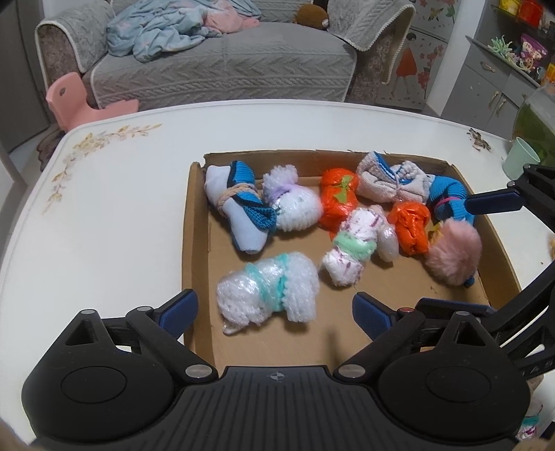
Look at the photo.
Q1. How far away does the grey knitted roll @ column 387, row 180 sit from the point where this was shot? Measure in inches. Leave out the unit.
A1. 9.8

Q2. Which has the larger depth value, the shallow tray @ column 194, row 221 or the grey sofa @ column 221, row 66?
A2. grey sofa

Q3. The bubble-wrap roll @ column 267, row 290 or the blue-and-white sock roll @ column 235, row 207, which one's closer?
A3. bubble-wrap roll

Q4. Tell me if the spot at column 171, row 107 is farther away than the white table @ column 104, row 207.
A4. yep

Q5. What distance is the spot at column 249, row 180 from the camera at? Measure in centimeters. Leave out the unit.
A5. 22.5

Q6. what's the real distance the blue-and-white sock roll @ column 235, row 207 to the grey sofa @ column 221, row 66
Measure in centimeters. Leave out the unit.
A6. 89.1

